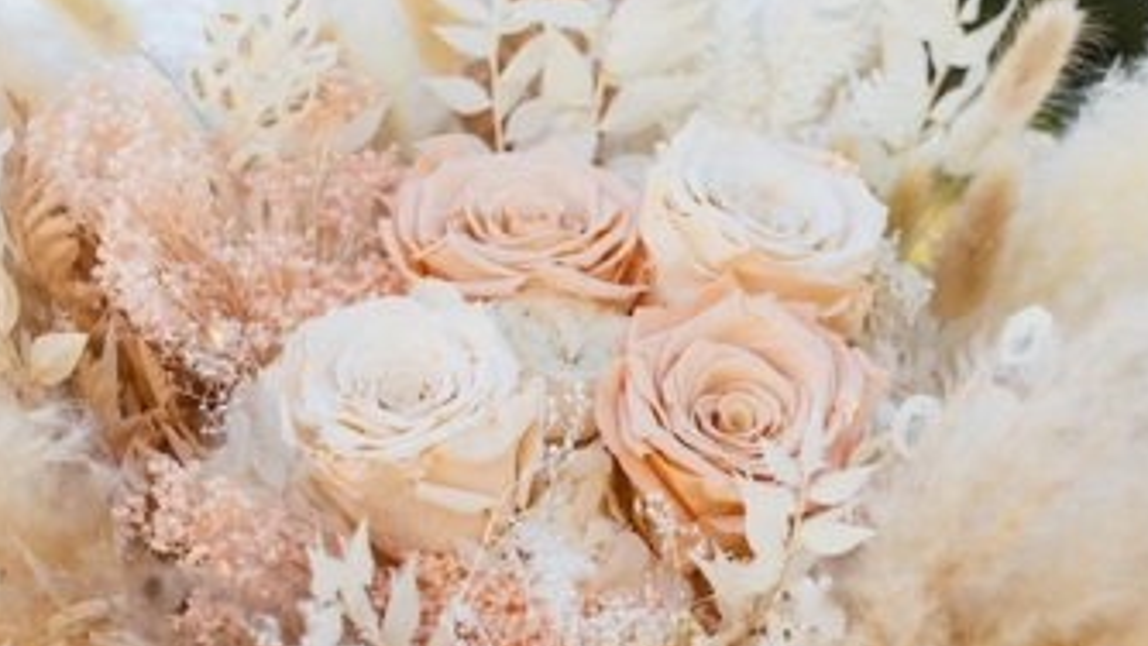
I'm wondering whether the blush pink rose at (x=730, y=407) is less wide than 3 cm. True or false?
false
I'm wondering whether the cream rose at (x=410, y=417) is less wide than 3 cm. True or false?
false
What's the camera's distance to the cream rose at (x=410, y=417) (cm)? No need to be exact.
74 cm
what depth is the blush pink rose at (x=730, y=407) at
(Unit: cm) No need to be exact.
75 cm
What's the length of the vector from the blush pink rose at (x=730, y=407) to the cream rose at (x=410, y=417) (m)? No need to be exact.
0.07 m
